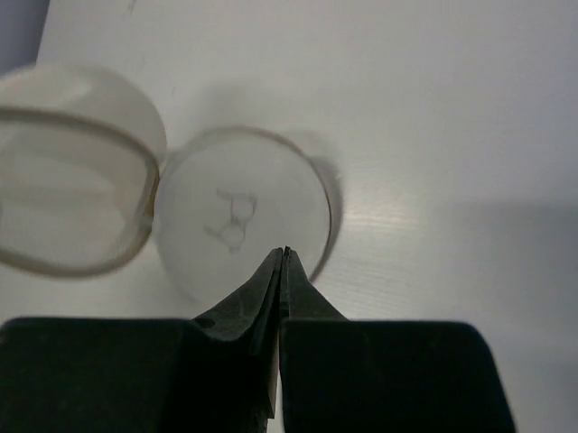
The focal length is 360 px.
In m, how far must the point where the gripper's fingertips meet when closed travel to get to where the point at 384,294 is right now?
0.161

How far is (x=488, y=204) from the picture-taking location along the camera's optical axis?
0.853ft

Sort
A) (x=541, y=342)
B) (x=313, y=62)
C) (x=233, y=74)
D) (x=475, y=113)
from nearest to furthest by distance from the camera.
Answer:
(x=541, y=342) → (x=475, y=113) → (x=313, y=62) → (x=233, y=74)

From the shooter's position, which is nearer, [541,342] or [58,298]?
[541,342]

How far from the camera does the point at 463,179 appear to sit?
0.271 meters

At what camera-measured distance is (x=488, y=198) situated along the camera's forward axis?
261mm

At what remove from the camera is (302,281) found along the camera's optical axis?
107 millimetres

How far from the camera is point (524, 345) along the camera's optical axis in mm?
236

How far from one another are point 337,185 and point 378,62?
117 millimetres

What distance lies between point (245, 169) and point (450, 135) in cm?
17.7

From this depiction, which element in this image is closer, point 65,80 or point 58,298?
point 65,80

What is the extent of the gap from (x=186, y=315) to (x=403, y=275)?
0.756 feet

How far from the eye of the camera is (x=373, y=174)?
30.4 centimetres

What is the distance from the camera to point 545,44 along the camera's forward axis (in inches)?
10.19

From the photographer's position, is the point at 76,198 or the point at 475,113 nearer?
the point at 475,113

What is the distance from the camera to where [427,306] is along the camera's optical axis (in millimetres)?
268

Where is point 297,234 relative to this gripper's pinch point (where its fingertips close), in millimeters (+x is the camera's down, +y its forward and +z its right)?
(-1, 163, 6)

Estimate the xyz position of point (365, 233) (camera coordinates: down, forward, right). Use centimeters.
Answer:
(1.6, 29.9, 5.8)

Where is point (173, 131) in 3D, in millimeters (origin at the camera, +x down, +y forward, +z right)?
(-101, 428, -148)

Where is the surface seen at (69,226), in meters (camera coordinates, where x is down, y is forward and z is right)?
(0.011, 0.312, -0.201)

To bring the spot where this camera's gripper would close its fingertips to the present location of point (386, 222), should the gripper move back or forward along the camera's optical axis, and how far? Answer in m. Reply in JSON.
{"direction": "forward", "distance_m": 0.144}

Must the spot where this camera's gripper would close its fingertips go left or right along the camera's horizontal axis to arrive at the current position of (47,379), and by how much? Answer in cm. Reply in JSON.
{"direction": "left", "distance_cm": 1.7}

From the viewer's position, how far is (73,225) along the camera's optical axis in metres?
0.313

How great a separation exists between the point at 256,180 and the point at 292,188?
0.113 ft

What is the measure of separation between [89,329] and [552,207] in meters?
0.286

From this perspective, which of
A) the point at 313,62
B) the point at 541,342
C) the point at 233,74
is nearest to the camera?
the point at 541,342

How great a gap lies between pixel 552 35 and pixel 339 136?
0.174 m
